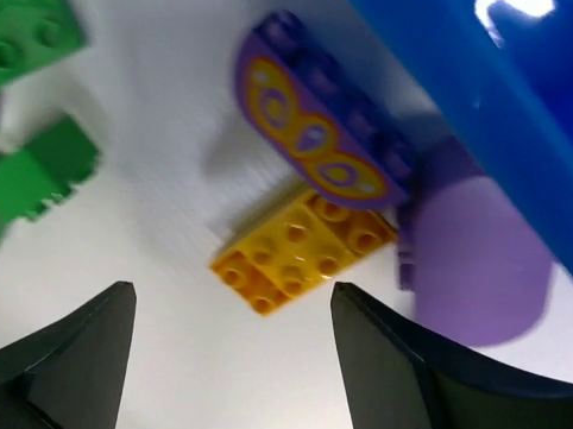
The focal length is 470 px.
Which border of the frame, right or left, lies furthest from the blue tray at <526, 100>? Left.
Sweeping your eyes across from the left edge, would the blue tray at <526, 100> be seen before or after the midpoint? After.
